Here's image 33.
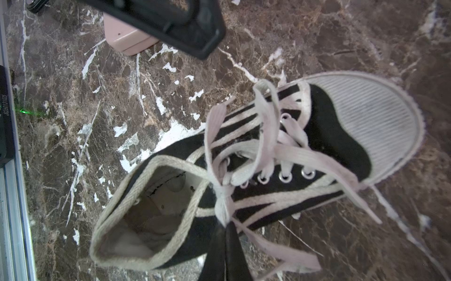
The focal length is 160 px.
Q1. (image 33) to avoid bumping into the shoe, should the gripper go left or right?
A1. left

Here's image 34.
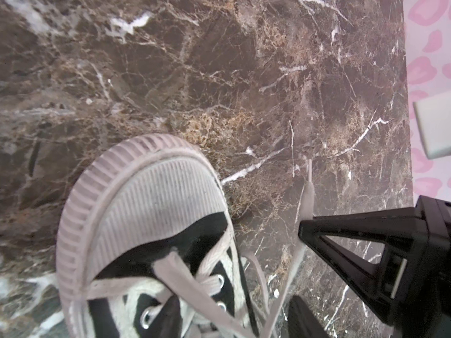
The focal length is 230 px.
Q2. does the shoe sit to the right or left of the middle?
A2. left

